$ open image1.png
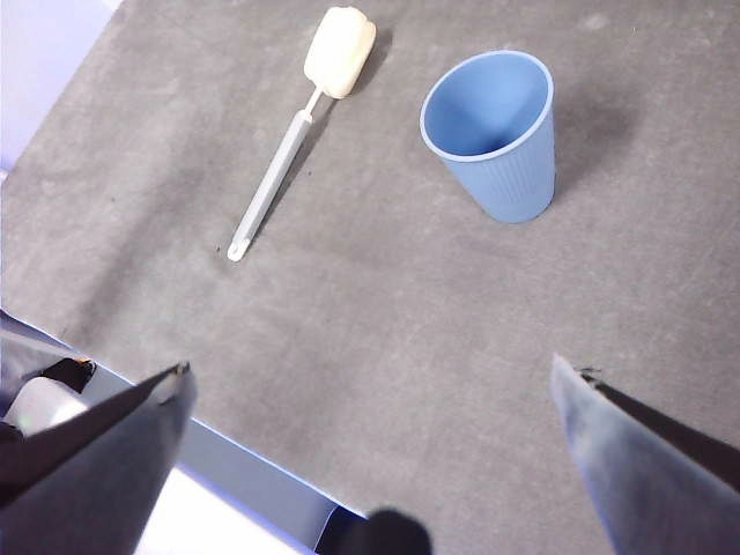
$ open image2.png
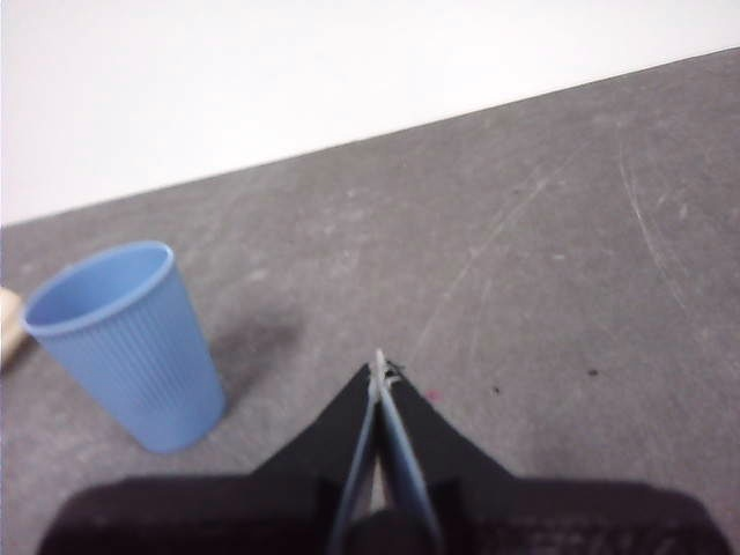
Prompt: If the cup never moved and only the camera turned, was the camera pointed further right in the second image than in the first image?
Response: yes

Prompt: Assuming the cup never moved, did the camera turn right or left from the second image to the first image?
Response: left

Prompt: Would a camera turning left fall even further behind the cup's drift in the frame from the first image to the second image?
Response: no

